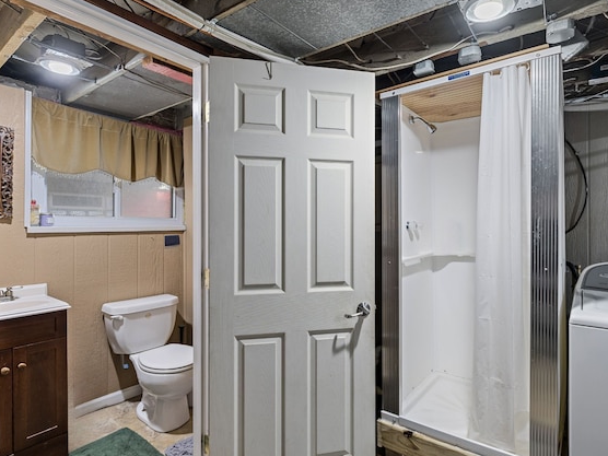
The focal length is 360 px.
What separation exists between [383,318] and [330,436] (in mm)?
650

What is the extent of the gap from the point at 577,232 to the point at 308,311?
1.70 m

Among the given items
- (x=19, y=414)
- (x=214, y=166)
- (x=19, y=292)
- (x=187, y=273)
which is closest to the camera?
(x=214, y=166)

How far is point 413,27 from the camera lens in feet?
5.85

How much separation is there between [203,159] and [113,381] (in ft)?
6.81

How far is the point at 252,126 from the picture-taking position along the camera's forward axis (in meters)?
1.66

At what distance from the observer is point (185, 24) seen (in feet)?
4.90

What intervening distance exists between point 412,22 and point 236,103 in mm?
968

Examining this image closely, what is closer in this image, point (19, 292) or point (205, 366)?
point (205, 366)

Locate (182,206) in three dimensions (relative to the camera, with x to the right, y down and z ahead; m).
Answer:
(-1.06, -0.19, 3.18)

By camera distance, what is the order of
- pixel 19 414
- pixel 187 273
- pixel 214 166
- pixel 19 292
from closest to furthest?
pixel 214 166, pixel 19 414, pixel 19 292, pixel 187 273

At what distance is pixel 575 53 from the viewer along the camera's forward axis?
1.49 metres

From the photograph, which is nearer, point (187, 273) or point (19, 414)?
point (19, 414)

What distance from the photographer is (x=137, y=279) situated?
113 inches

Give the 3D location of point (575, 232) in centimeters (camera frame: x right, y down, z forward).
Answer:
(163, 3, 208)

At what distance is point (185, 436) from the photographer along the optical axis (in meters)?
2.33

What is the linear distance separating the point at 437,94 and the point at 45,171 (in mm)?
2615

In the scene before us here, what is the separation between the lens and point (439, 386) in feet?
7.76

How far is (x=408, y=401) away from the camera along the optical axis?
2082mm

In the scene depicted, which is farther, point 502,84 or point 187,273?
point 187,273

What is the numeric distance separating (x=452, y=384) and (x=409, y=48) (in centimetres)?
212

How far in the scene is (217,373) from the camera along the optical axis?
1.66 m

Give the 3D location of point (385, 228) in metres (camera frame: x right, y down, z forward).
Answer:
(0.46, 0.00, 2.00)
